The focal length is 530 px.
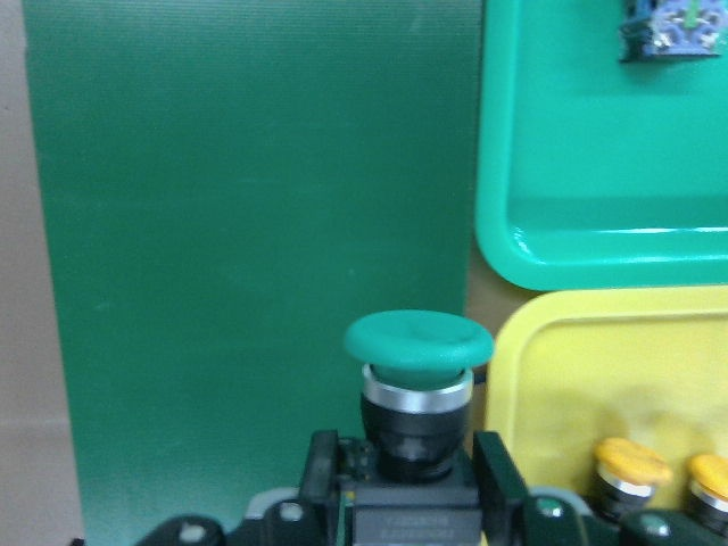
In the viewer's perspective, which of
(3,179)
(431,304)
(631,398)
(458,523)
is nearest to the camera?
(458,523)

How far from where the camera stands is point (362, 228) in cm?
19.0

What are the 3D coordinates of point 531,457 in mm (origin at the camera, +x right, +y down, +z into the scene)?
(92, 108, 302)

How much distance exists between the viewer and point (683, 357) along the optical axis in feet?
0.974

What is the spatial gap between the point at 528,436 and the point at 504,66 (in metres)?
0.198

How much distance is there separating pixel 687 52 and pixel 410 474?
0.718 ft

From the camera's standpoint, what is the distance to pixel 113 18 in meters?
0.166

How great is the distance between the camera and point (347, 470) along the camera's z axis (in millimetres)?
142

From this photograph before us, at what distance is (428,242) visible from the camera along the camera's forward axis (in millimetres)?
194

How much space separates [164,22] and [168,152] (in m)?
0.041

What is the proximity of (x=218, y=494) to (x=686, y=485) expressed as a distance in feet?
0.911

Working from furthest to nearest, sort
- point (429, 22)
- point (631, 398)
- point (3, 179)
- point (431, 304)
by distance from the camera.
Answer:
1. point (631, 398)
2. point (3, 179)
3. point (431, 304)
4. point (429, 22)

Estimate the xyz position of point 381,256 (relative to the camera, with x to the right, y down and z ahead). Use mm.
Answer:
(4, -5, 193)

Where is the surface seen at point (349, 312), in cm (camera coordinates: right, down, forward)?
(-0.8, 1.6, 19.7)

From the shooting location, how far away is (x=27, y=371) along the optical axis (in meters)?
0.262

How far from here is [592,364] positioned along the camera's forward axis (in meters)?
0.292

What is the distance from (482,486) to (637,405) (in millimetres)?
202

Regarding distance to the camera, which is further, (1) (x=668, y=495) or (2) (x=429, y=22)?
(1) (x=668, y=495)

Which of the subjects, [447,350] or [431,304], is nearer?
[447,350]

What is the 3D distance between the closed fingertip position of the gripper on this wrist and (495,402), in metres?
0.114

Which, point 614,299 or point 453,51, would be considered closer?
point 453,51

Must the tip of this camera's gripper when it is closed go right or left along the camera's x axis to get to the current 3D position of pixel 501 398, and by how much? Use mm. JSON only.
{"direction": "right", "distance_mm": 54}

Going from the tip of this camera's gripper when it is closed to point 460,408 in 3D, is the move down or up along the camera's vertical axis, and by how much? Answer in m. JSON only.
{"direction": "up", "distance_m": 0.023}

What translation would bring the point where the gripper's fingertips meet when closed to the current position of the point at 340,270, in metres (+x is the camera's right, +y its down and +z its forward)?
(-0.022, -0.060, 0.033)

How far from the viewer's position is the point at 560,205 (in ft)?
0.885

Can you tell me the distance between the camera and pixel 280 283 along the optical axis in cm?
19.2

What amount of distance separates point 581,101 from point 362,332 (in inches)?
7.13
